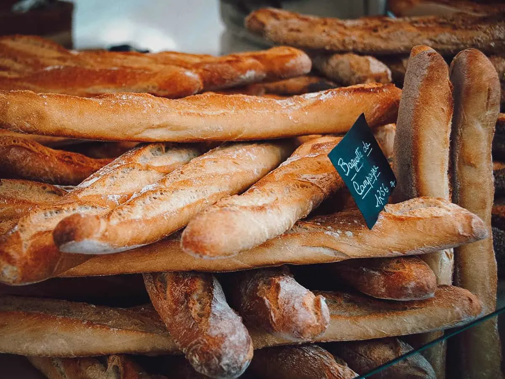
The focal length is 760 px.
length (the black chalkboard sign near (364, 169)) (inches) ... 4.3
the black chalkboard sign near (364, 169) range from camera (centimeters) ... 83.4
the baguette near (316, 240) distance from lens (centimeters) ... 83.4
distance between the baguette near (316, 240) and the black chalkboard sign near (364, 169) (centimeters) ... 9.3
